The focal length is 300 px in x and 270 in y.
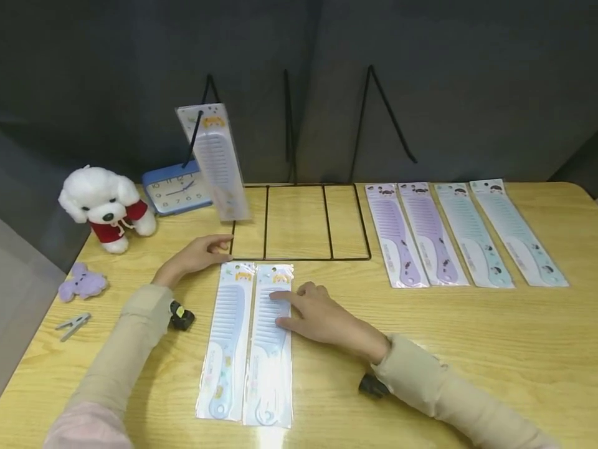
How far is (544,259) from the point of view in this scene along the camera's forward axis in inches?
22.49

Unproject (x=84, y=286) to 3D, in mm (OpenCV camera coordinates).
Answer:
(-375, 120, 490)

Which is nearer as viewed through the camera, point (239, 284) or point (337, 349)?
point (337, 349)

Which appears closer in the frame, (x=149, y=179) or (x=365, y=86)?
(x=365, y=86)

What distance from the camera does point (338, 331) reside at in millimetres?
374

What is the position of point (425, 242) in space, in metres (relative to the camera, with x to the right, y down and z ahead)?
(0.225, 0.035, 0.584)

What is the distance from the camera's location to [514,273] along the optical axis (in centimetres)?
54.7

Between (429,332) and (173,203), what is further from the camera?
(173,203)

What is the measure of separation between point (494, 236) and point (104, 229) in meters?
0.71

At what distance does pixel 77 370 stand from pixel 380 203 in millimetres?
622

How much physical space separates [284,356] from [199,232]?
30.9 centimetres

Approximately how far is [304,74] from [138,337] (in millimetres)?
462

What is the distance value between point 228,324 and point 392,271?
29.0cm

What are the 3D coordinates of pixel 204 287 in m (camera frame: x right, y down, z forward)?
(-0.165, 0.121, 0.516)

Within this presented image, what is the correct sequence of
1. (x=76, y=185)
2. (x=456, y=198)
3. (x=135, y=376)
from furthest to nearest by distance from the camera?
(x=456, y=198) → (x=76, y=185) → (x=135, y=376)

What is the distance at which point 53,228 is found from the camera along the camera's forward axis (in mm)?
499

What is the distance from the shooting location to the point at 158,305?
1.320 ft

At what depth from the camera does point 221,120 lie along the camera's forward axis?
15.97 inches

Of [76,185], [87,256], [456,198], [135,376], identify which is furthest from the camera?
[456,198]

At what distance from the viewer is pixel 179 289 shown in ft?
1.70

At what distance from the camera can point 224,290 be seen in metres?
0.51

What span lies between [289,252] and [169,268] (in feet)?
0.71

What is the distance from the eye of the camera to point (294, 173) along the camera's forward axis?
25.54 inches
